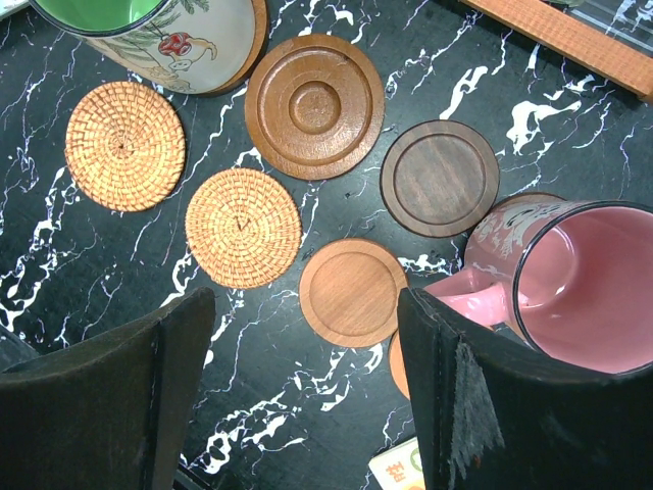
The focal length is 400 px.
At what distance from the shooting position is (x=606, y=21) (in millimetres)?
288

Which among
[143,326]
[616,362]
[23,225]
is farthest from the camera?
[23,225]

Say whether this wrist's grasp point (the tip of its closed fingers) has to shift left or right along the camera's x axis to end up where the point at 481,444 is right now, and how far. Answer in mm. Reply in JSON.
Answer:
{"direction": "right", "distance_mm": 37}

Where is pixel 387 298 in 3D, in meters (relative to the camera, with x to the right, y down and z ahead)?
(0.048, 0.040, 0.321)

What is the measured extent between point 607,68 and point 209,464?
447 millimetres

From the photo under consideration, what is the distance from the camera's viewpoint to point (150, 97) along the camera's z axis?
32.6 cm

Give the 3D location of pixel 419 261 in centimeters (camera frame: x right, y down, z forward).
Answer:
(7.4, 1.0, 32.2)

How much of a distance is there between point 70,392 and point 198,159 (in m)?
0.295

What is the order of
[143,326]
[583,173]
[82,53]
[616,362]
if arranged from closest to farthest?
[143,326] → [616,362] → [583,173] → [82,53]

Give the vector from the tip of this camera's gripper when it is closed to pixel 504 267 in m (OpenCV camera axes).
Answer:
(0.101, -0.007, 0.060)

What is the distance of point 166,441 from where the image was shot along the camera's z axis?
101mm

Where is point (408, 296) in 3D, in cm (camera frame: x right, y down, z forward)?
(2.7, 1.6, 13.3)

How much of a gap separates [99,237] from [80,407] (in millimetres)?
329

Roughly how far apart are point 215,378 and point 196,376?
245 millimetres

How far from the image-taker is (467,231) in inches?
12.43

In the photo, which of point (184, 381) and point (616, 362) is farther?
point (616, 362)

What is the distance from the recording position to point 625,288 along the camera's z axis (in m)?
0.233

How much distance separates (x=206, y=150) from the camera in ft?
1.087

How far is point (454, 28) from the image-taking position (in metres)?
0.300

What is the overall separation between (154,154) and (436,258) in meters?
0.246

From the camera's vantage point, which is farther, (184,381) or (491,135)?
(491,135)

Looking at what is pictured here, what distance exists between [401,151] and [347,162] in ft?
0.138

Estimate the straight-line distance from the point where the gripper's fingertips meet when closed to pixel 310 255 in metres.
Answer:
0.183

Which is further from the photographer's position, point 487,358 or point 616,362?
point 616,362

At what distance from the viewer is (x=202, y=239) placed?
33.3 centimetres

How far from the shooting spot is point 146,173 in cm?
33.3

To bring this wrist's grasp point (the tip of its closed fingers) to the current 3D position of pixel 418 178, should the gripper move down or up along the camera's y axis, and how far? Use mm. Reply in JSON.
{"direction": "up", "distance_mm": 71}
